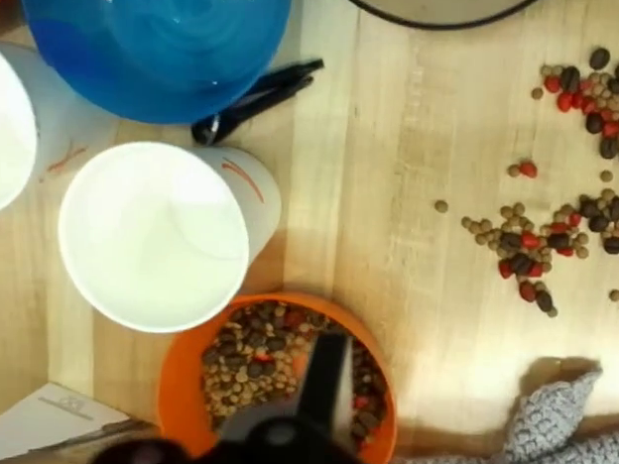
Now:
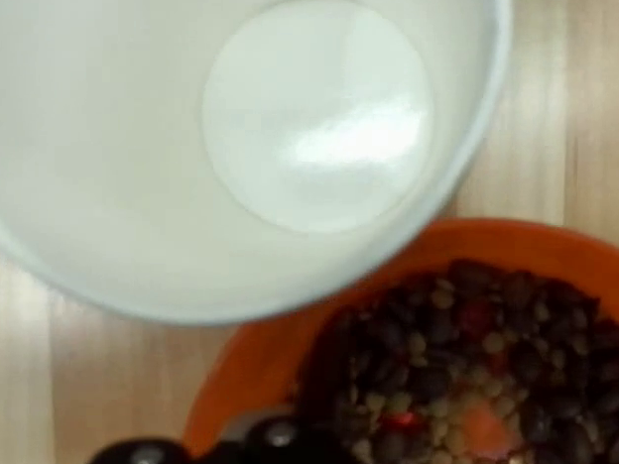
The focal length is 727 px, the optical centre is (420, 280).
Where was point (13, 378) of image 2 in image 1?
[75, 302]
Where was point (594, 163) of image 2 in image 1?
[350, 239]
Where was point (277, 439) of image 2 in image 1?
on the gripper
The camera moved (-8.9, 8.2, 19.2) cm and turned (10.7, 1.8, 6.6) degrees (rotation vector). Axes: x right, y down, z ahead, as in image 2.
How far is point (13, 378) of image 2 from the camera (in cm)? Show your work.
In image 1: (75, 302)
Lens distortion: small
With the camera's turn undone = (75, 302) rotated by (-10.7, -1.8, -6.6) degrees = (49, 485)
Disparity in y = 485 - 378 = 107 px
Pixels from centre = 485 - 280 = 205 px
Depth = (focal length · move down - pixels from centre · move ahead) / disparity = (727 · 8.2 - 205 · 19.2) / 107 = (5961.4 - 3936) / 107 = 2025.4 / 107 = 18.9 cm
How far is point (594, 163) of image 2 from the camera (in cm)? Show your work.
In image 1: (350, 239)
Lens distortion: small
With the camera's turn undone = (350, 239) rotated by (-10.7, -1.8, -6.6) degrees = (330, 385)
Disparity in x = 330 - 594 = -264 px
Pixels from centre = 330 - 420 = -90 px
Depth = (focal length · move right - pixels from centre · move ahead) / disparity = (727 · (-8.9) - (-90) · 19.2) / (-264) = (-6470.3 - (-1728)) / (-264) = -4742.3 / (-264) = 18.0 cm
